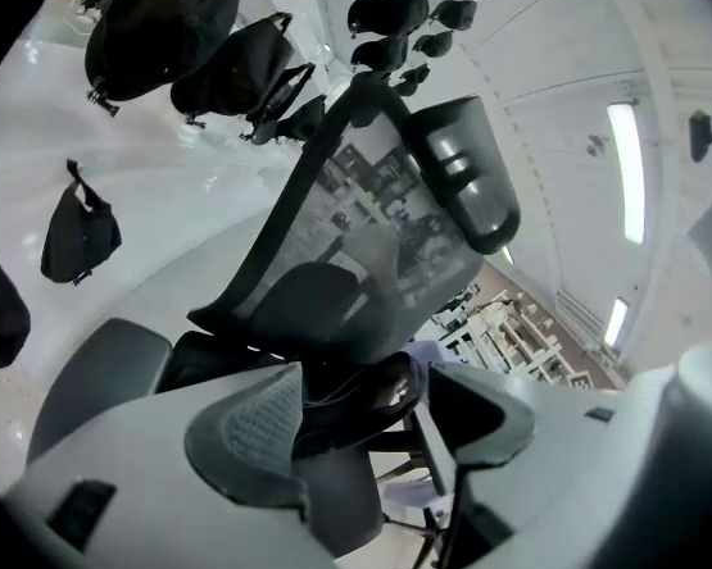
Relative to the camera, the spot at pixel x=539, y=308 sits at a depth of 335.2 centimeters.
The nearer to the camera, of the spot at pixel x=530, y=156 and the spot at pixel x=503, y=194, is the spot at pixel x=503, y=194.
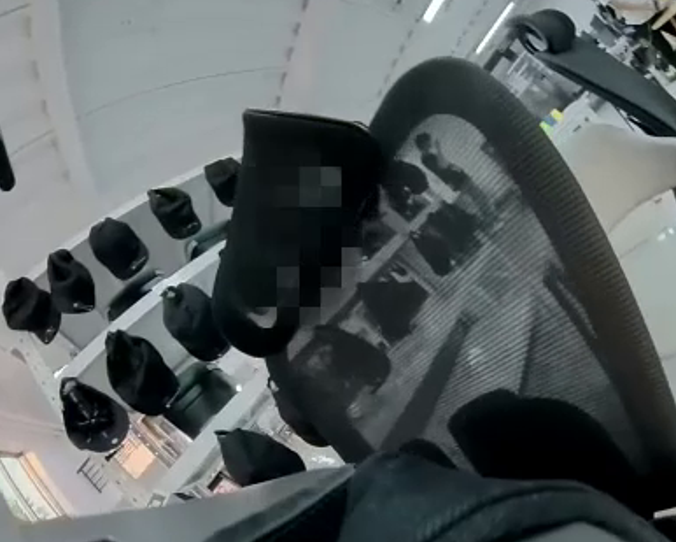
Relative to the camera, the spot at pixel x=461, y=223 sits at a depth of 21.3 centimeters.
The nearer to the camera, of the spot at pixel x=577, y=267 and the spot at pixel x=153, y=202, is the spot at pixel x=577, y=267.
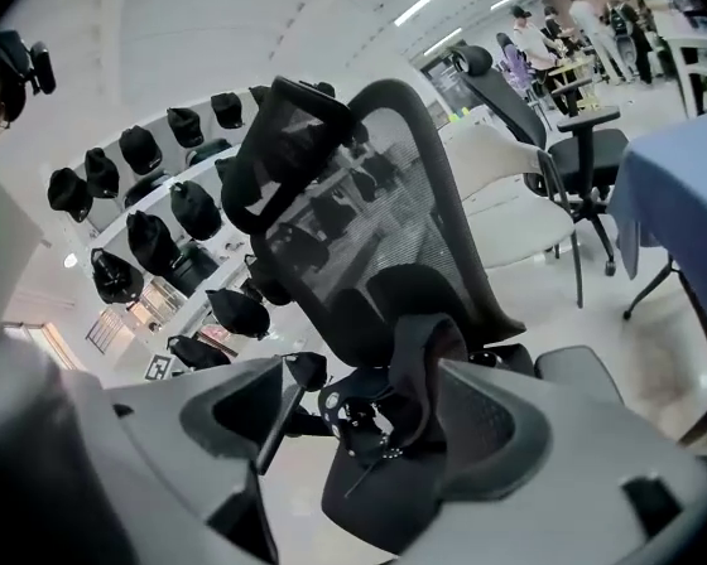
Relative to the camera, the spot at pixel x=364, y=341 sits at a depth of 46.6 centimeters.
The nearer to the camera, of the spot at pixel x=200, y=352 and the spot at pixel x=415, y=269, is the spot at pixel x=415, y=269.
